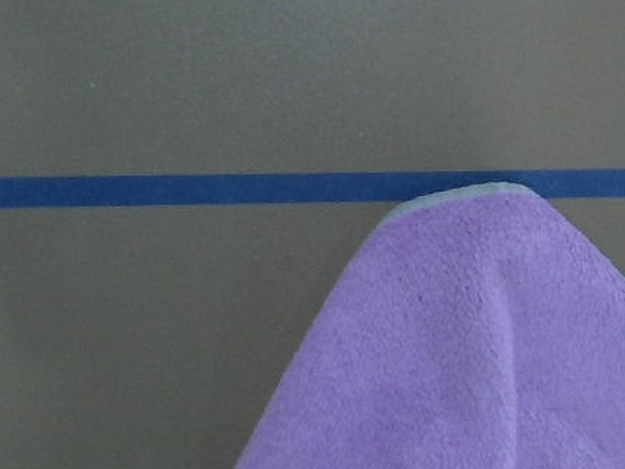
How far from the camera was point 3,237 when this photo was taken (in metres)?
0.219

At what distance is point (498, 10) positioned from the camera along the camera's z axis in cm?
23.4

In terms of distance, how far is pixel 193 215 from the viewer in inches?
8.86

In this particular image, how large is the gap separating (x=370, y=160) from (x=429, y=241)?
3.7cm

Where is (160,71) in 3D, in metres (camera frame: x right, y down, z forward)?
(-0.051, -0.054, 0.224)

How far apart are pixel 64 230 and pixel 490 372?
0.473 ft

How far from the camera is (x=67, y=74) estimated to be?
222 mm

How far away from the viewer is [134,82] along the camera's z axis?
22.3 centimetres

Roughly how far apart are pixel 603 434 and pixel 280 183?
5.40 inches

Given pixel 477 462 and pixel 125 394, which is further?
pixel 125 394

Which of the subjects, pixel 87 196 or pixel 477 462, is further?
pixel 87 196

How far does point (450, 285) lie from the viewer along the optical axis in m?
0.208

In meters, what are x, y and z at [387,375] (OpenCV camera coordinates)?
(0.023, 0.043, 0.206)

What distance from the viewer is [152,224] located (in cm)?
22.4

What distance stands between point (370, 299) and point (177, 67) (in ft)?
0.329

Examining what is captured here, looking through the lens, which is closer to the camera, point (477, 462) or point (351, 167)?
point (477, 462)

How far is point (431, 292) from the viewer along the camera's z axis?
0.685ft

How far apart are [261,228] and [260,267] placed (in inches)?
0.52

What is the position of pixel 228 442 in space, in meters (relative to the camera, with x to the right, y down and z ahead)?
(-0.028, 0.070, 0.226)

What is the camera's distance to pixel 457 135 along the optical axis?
0.764 ft

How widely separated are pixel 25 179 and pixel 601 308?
194mm
